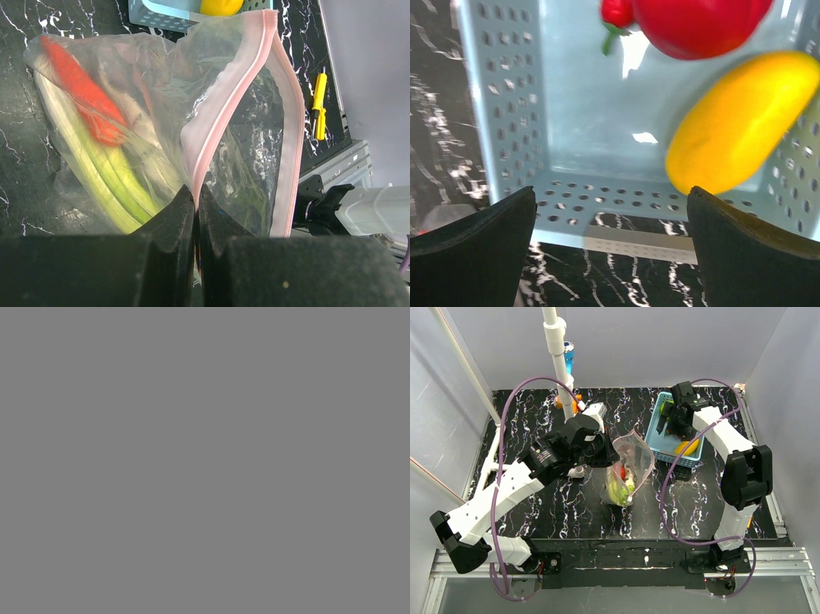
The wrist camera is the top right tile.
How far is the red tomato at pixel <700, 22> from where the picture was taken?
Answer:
5.3 in
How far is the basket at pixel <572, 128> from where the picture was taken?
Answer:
9.9 in
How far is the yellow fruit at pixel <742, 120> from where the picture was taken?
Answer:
6.7 in
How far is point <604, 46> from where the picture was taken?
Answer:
8.7 in
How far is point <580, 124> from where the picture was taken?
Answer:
9.8 in
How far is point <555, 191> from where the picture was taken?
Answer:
9.4 in
